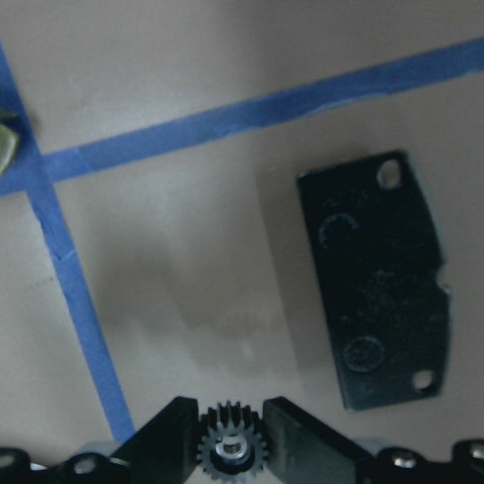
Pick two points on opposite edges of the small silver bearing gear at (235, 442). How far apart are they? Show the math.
Physical span ≈ 1.9 cm
Edges: (201, 442), (265, 442)
Span in pixels = 265 − 201 = 64 px
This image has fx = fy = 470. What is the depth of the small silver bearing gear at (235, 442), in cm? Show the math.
Depth = focal length × physical span / span in pixels = 470 × 1.9 / 64 = 14.0 cm
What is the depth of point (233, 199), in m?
0.16
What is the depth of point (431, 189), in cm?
15.2
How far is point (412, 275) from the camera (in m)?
0.15
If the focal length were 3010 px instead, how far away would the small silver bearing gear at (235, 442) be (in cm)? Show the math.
Depth = focal length × physical span / span in pixels = 3010 × 1.9 / 64 = 89.4 cm
